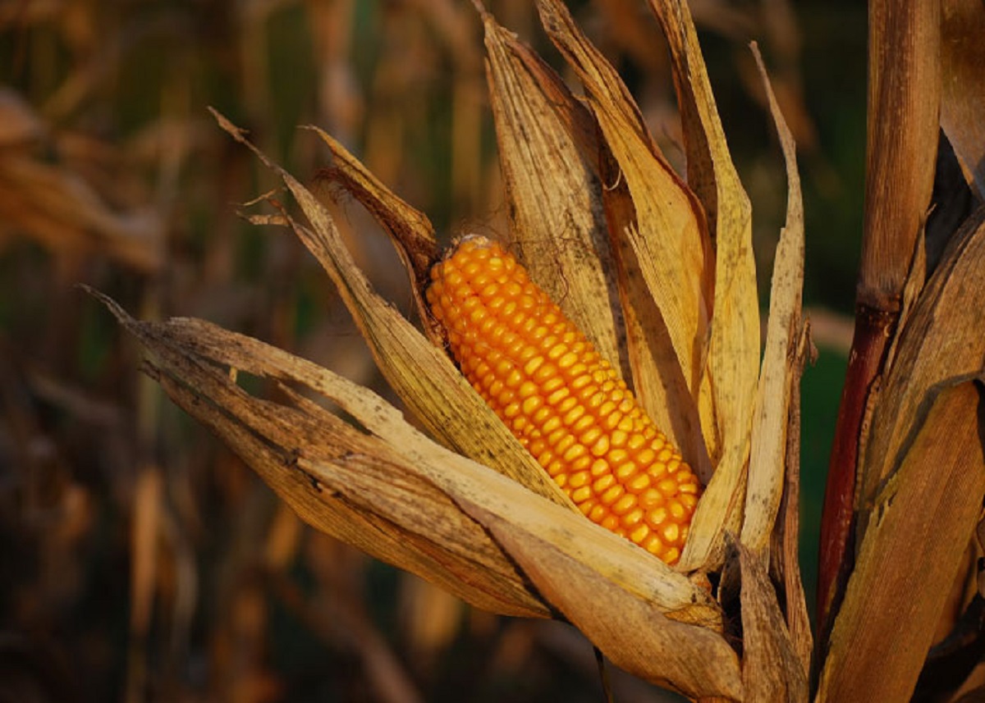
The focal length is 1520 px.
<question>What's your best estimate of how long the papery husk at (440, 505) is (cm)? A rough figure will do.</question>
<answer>29 cm</answer>
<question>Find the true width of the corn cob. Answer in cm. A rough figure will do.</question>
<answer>5 cm</answer>
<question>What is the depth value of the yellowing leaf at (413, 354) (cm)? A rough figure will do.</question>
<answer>63 cm</answer>
